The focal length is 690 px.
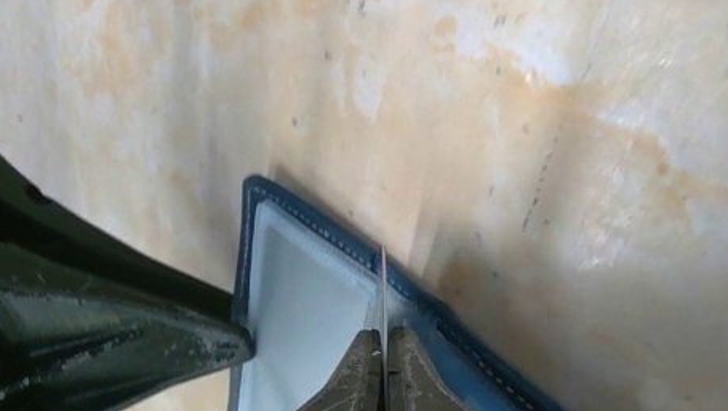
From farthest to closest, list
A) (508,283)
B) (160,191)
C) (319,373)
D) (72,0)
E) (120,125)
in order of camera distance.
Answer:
(72,0)
(120,125)
(160,191)
(319,373)
(508,283)

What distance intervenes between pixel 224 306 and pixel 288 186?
0.169 feet

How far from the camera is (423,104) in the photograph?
0.542 ft

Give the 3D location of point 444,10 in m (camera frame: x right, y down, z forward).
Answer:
(0.018, -0.043, 0.156)

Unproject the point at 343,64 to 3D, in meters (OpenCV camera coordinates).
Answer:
(-0.005, -0.037, 0.188)

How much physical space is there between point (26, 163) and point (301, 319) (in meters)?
0.361

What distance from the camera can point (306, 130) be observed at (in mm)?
206

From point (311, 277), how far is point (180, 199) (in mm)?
109

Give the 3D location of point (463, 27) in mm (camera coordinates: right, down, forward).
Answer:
(22, -39, 152)

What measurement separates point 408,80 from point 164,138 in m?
0.154

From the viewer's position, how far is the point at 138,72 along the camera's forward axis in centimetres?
30.4

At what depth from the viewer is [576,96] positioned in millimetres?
131

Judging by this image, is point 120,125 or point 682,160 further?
point 120,125

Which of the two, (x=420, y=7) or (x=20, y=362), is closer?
(x=420, y=7)

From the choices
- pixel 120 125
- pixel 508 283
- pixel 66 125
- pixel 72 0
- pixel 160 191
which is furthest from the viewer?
pixel 66 125

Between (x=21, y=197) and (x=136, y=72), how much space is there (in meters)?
0.098

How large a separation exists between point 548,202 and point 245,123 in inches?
4.92

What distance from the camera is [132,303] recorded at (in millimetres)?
205

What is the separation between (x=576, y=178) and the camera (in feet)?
0.435

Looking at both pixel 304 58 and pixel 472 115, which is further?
pixel 304 58

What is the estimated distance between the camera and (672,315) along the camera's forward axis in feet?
0.392

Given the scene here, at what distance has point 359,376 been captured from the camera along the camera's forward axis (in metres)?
0.109

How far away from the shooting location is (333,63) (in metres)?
0.191
